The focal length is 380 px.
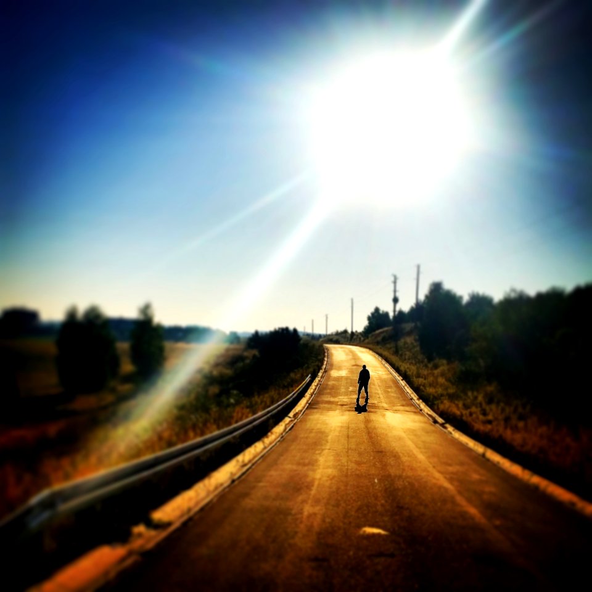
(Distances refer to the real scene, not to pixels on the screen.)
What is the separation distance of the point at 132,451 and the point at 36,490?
78.9 inches

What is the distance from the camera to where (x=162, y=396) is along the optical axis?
6.19m

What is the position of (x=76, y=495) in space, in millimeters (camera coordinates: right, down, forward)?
(-2271, 2067, 3936)

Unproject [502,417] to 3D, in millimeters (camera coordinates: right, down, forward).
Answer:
(6919, 4085, 12742)

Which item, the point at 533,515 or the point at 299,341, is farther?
the point at 299,341

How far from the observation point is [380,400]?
819 inches

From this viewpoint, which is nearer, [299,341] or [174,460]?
[174,460]

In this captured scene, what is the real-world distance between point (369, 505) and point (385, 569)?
1924 millimetres

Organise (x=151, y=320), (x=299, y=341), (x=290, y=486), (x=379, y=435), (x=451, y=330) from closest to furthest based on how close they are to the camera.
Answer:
(x=151, y=320)
(x=290, y=486)
(x=379, y=435)
(x=451, y=330)
(x=299, y=341)

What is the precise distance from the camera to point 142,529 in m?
4.71

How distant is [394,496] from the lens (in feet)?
20.8

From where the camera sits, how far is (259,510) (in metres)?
5.57

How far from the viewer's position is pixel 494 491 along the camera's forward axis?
6824mm

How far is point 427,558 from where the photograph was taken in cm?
425

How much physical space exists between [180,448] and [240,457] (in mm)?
3010

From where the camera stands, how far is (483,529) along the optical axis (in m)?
5.09

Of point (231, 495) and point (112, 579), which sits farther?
point (231, 495)

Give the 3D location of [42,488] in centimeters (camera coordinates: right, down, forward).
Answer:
(-276, 209, 413)

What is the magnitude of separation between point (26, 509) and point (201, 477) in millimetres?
4295

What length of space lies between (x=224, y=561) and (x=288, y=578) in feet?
2.36

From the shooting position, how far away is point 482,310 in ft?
118

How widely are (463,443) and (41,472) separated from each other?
11.0 metres

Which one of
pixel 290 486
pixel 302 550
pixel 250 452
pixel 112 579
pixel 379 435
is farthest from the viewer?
pixel 379 435
